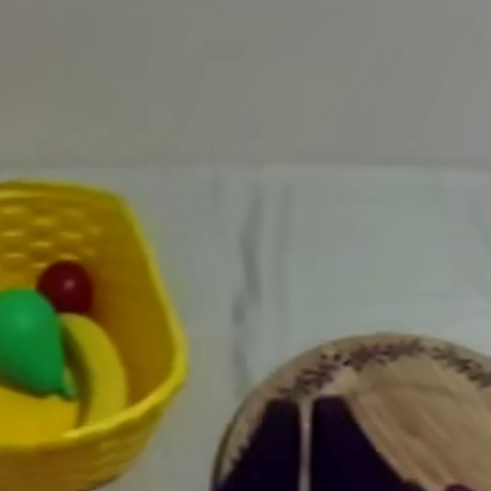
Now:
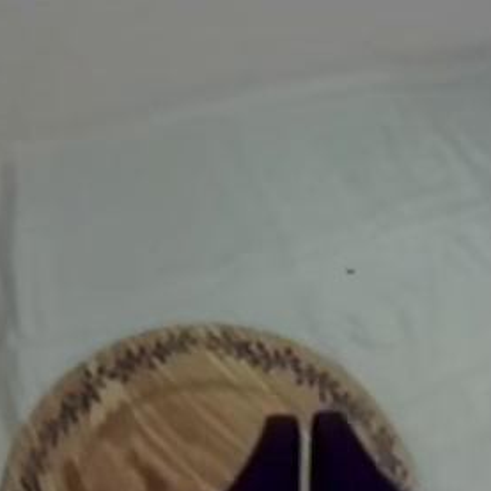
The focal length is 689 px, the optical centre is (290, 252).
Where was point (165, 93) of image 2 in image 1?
[407, 154]
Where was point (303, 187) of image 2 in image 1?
out of view
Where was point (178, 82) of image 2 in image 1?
[420, 147]
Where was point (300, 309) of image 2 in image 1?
out of view
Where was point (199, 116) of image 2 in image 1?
[429, 183]
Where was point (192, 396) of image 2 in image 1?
[411, 399]
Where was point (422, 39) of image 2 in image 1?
out of view
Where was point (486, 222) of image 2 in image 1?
out of view
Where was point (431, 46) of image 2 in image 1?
out of view
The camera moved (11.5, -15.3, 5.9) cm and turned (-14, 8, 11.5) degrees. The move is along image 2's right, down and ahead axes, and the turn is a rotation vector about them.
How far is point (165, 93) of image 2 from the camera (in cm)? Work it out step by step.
Same point in image 1: (407, 154)
Lens distortion: too large to triangulate
Depth by eye ≈ 69.5 cm
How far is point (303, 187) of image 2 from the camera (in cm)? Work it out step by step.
Same point in image 1: out of view, so can't triangulate
Depth by eye ≈ 69.5 cm
